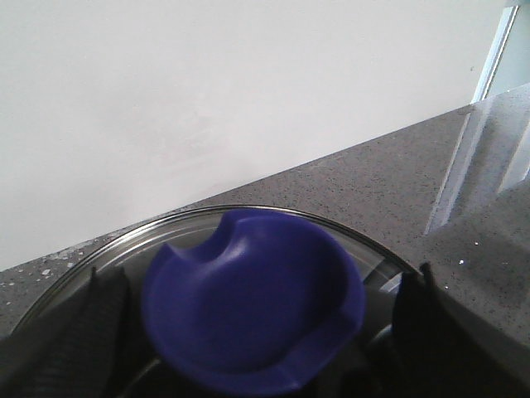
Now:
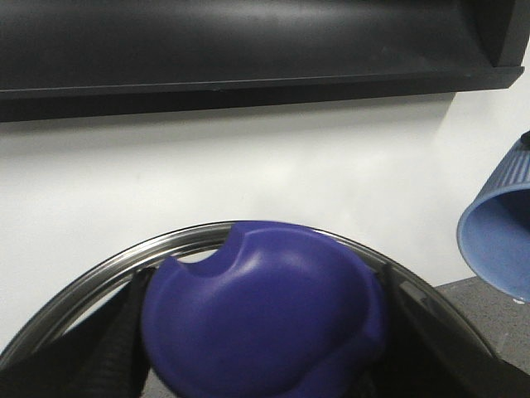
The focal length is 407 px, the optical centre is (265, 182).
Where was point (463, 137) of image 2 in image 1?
out of view
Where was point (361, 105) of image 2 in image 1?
out of view
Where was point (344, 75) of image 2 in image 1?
out of view
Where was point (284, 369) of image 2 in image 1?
moved
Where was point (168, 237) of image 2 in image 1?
moved
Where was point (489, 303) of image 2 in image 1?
[357, 174]
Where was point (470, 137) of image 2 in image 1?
out of view
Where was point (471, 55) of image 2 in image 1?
out of view
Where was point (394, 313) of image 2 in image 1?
on the gripper
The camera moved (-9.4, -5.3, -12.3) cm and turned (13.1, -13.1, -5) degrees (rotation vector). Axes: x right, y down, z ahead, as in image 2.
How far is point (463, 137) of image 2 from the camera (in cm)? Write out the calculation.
In image 1: out of view, so can't triangulate
Estimated depth ≈ 51.1 cm
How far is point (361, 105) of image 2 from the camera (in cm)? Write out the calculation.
In image 1: out of view, so can't triangulate
Estimated depth ≈ 44.5 cm
